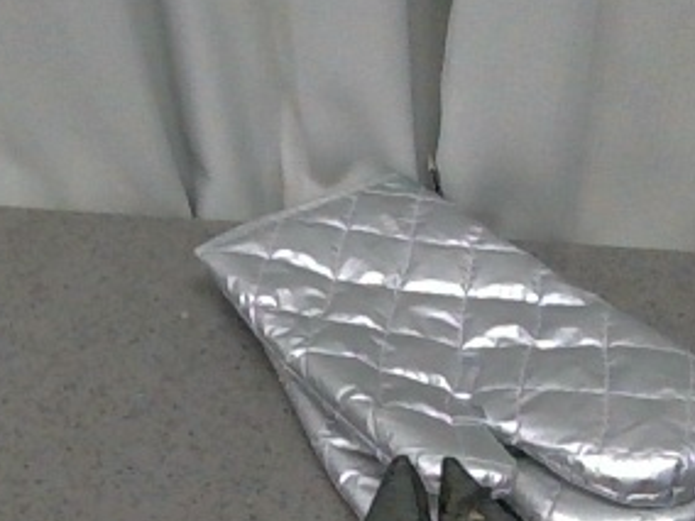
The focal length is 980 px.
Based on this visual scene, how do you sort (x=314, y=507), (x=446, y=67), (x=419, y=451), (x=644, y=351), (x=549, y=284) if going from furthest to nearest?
(x=446, y=67), (x=549, y=284), (x=644, y=351), (x=314, y=507), (x=419, y=451)

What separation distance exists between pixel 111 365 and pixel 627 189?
0.325m

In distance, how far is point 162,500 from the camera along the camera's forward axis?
43.0 cm

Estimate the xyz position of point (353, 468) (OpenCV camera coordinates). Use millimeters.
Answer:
(3, 93, 432)

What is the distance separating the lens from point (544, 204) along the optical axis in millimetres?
605

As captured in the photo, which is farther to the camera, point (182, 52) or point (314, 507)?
point (182, 52)

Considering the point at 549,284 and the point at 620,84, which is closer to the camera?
the point at 549,284

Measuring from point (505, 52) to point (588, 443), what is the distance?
0.227 meters

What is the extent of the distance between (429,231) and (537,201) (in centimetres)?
9.1

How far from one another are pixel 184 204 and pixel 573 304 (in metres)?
0.258

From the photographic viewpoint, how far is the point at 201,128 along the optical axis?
1.960ft

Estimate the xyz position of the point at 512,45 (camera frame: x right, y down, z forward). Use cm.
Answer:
(8.8, -11.5, 53.3)

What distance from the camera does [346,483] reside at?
1.405 ft

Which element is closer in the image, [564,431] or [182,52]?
[564,431]

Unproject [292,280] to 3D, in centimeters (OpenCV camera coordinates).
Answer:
(-2.9, 1.1, 51.4)

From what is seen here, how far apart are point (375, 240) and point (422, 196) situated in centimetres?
5.4

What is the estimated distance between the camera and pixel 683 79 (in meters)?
0.557

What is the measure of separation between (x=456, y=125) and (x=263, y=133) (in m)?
0.121

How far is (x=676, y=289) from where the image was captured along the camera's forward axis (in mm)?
589

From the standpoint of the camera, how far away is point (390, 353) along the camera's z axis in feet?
1.542

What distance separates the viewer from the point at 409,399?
0.431 metres

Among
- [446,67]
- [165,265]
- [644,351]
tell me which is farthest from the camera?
[165,265]

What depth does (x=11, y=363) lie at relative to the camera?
1.651ft
